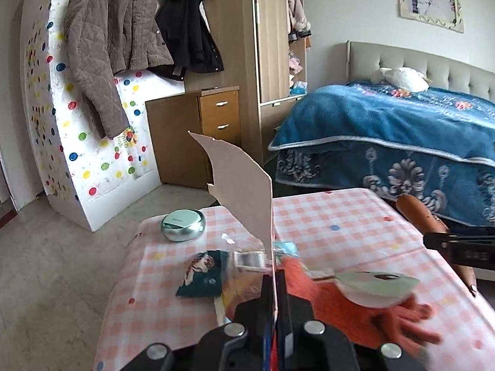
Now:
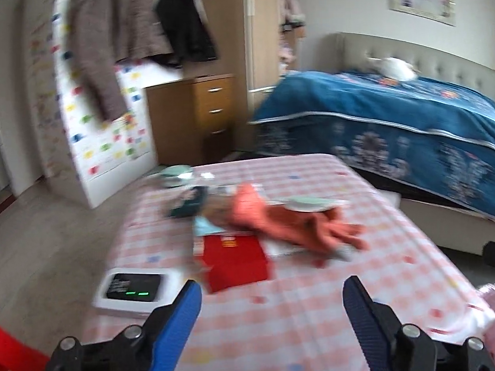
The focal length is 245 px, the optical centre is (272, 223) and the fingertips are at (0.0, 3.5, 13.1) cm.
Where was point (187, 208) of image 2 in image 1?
[202, 286]
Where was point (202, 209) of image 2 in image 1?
[224, 290]
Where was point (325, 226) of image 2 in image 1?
[397, 321]
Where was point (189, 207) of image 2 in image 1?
[204, 284]
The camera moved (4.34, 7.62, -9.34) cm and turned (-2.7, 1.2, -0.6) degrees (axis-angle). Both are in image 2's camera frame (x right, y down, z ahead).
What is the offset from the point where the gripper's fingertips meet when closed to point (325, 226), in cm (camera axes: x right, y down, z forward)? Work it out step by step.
Match in image 1: (397, 321)
Lens distortion: too large to triangulate
Estimated depth ≈ 27.1 cm
Right of the camera ≈ 6.0 cm
Down from the camera ≈ 0.4 cm
From the fingertips = (right, down, depth) - fingertips = (6.0, 0.4, 27.1) - (0.0, 3.5, 13.1) = (6.0, -3.1, 14.0) cm
Between the fingers? no
